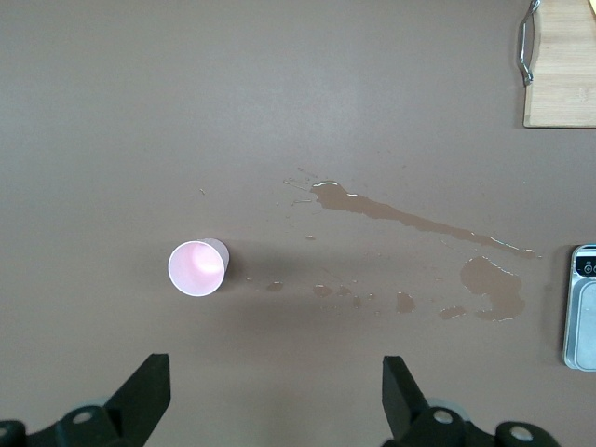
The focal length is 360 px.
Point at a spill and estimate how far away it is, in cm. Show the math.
Location: (482, 277)
Edge pixels: (477, 294), (517, 277)
Size in pixels = √((517 - 477)² + (294 - 277)²) = 43 px
Real size ≈ 6.9 cm
Depth = focal length × real size / size in pixels = 360 × 6.9 / 43 = 57.8 cm
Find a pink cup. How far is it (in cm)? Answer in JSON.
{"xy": [197, 265], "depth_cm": 55.4}
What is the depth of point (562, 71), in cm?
51.9
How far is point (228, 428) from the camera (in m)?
0.609
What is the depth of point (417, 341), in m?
0.587
